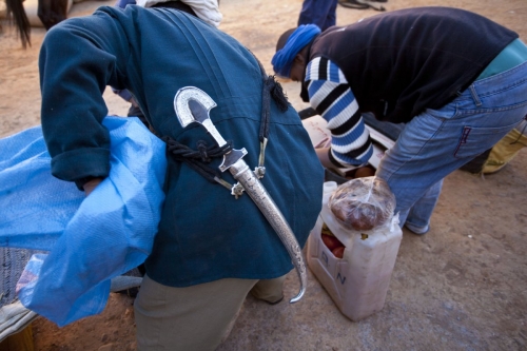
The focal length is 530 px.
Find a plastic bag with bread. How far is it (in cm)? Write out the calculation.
Position in the image: (363, 203)
Endpoints: (329, 207), (394, 200)
Apparent size = √((394 − 329)² + (207 − 200)²) = 65 px
Real size ≈ 18.6 cm
Distance = focal length × real size / apparent size = 530 × 18.6 / 65 = 151.7 cm
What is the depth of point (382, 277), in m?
1.585
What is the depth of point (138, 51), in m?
1.088
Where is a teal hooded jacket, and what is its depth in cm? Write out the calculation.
Position in the image: (155, 84)
Endpoints: (71, 19), (292, 266)
Apparent size = √((292 − 71)² + (266 − 19)²) = 331 px
Real size ≈ 67.1 cm
Distance = focal length × real size / apparent size = 530 × 67.1 / 331 = 107.4 cm
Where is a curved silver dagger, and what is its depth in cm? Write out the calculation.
Position in the image: (241, 173)
Endpoints: (182, 89), (307, 280)
Apparent size = √((307 − 182)² + (280 − 89)²) = 228 px
Real size ≈ 45.0 cm
Distance = focal length × real size / apparent size = 530 × 45.0 / 228 = 104.6 cm
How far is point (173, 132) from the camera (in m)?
1.067
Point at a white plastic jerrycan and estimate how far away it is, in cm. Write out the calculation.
Position in the image: (355, 261)
Endpoints: (327, 182), (372, 313)
Apparent size = √((372 − 327)² + (313 − 182)²) = 139 px
Real size ≈ 41.5 cm
Distance = focal length × real size / apparent size = 530 × 41.5 / 139 = 158.2 cm
